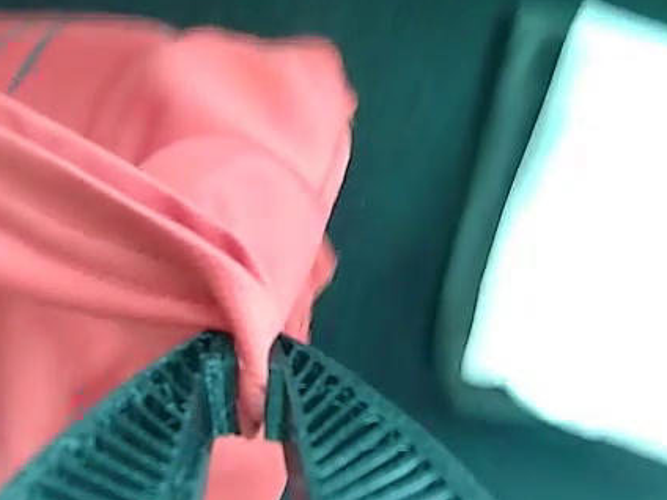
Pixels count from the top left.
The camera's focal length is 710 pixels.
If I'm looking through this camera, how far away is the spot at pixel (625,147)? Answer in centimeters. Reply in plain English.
In camera coordinates, the spot at pixel (625,147) has a depth of 28.6 centimeters.
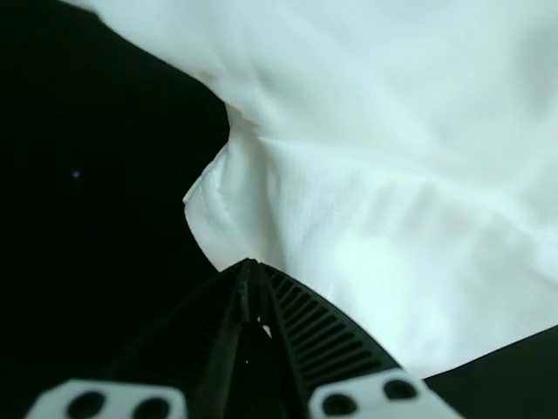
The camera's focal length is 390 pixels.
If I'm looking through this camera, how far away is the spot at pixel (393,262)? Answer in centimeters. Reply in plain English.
In camera coordinates, the spot at pixel (393,262) has a depth of 14.1 centimeters.
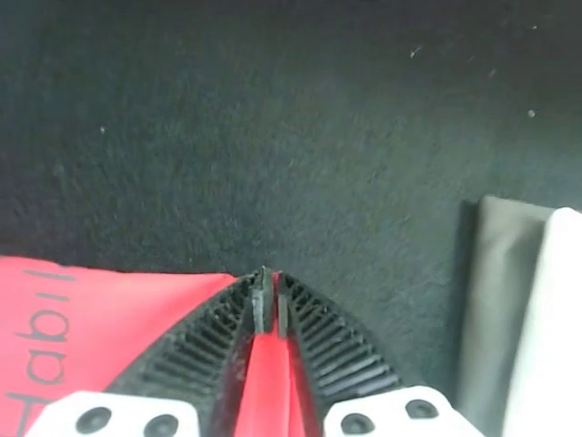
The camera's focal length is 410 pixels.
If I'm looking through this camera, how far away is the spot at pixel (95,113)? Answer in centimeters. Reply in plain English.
In camera coordinates, the spot at pixel (95,113) has a depth of 16.4 centimeters.
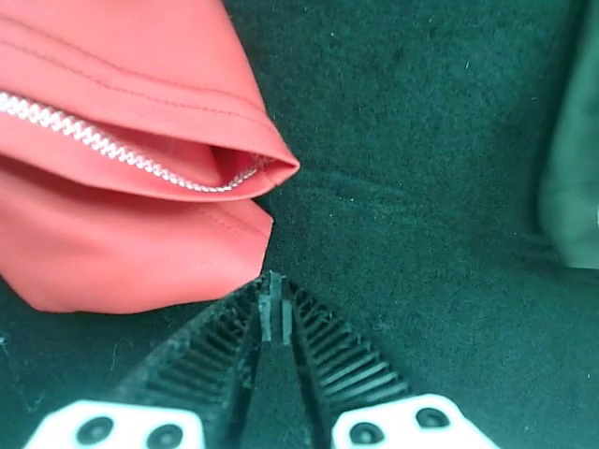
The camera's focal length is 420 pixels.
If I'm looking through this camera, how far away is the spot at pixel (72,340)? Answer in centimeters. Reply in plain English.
In camera coordinates, the spot at pixel (72,340) has a depth of 19.0 centimeters.
